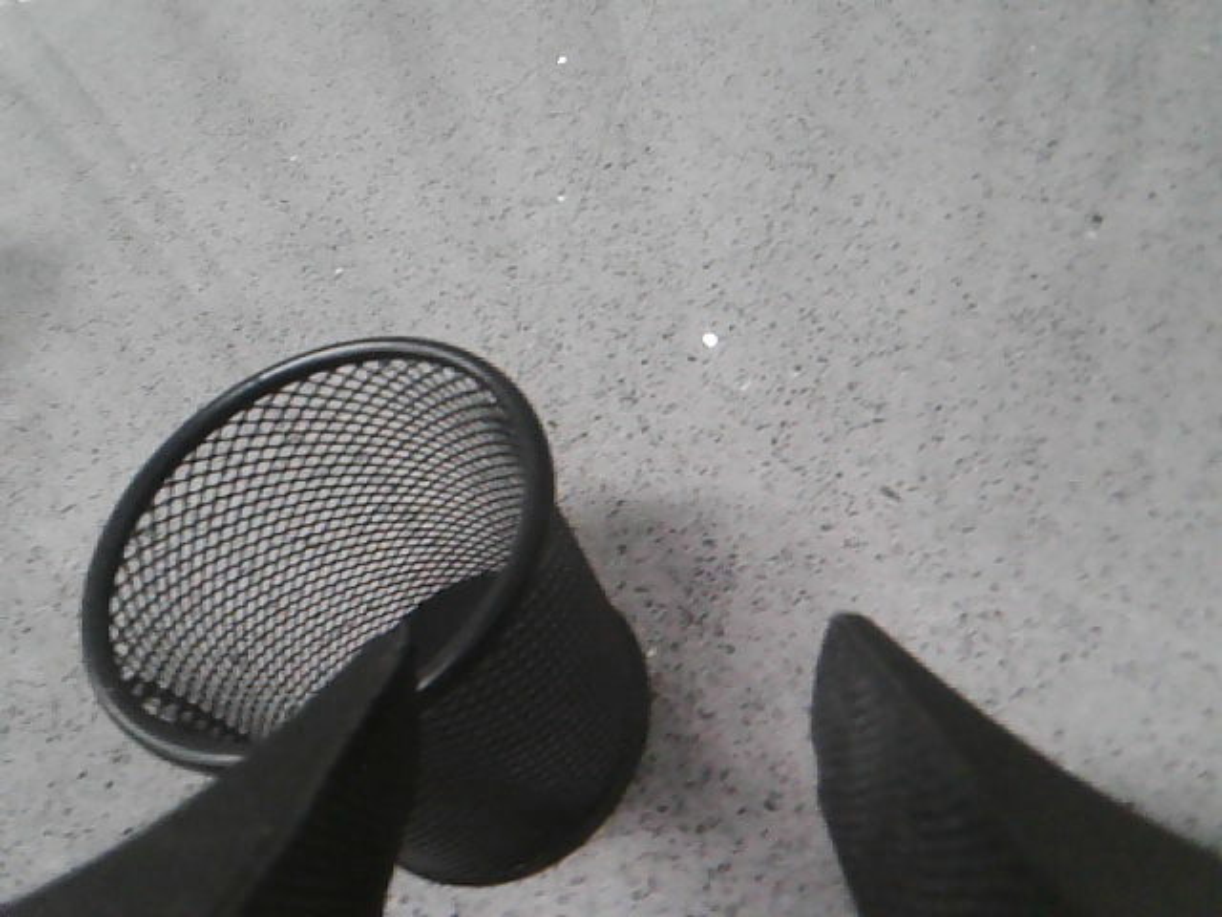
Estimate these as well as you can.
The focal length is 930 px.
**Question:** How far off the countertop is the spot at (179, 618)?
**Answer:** The spot at (179, 618) is 7.6 cm above the countertop.

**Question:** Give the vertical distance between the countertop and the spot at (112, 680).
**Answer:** Measured up from the countertop, the spot at (112, 680) is at 9.7 cm.

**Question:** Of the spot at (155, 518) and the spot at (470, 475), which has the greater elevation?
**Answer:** The one that's higher is the spot at (155, 518).

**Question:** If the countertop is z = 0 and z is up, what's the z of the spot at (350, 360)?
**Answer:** The spot at (350, 360) is 9.6 cm above the countertop.

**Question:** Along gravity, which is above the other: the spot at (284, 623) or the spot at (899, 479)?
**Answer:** The one that's higher is the spot at (284, 623).

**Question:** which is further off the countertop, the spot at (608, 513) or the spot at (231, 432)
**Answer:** Of the spot at (608, 513) and the spot at (231, 432), the spot at (231, 432) is higher.

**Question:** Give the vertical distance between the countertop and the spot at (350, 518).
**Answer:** Measured up from the countertop, the spot at (350, 518) is at 5.0 cm.

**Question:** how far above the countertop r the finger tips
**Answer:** To bring its tips level with the countertop, the hand must descend 11.4 cm.

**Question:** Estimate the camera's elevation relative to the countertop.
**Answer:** The lens's height over the countertop is 22.2 cm.

